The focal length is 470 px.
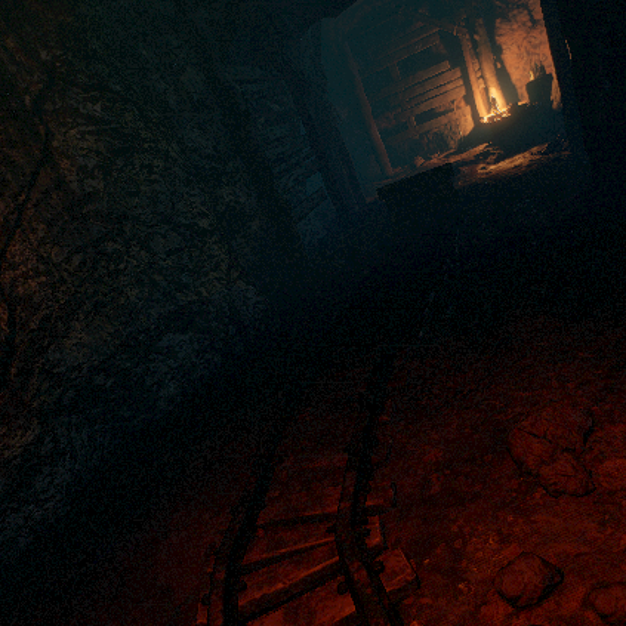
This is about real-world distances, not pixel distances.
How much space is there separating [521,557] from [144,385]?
4046 mm

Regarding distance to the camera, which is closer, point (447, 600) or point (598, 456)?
point (447, 600)

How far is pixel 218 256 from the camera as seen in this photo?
5953mm

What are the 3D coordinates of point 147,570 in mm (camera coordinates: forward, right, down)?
(3090, -1069, 1660)

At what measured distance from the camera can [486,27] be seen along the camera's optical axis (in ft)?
39.2

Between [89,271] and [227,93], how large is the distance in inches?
125

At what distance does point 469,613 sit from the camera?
6.79 ft

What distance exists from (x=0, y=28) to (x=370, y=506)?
497 cm

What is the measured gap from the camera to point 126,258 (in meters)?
5.10

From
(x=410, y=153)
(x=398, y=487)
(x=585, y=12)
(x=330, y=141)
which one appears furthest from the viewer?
(x=410, y=153)

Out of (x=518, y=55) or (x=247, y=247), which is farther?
(x=518, y=55)

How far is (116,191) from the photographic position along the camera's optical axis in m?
5.01

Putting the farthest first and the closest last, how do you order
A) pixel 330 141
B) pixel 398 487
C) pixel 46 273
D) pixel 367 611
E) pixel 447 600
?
1. pixel 330 141
2. pixel 46 273
3. pixel 398 487
4. pixel 447 600
5. pixel 367 611

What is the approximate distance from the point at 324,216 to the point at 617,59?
24.8 ft

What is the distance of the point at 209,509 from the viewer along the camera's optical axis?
10.6ft

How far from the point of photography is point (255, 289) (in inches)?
241

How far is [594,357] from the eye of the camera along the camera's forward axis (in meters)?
2.94

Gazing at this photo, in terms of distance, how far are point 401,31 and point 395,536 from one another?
45.5 ft

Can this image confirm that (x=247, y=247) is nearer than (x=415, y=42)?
Yes

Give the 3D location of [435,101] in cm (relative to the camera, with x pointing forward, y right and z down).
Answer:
(1321, 346, -596)

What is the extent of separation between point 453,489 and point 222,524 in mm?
1462

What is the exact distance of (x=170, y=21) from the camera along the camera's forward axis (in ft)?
20.8

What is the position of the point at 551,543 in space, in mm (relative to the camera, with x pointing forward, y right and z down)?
(2147, 1078, 1042)
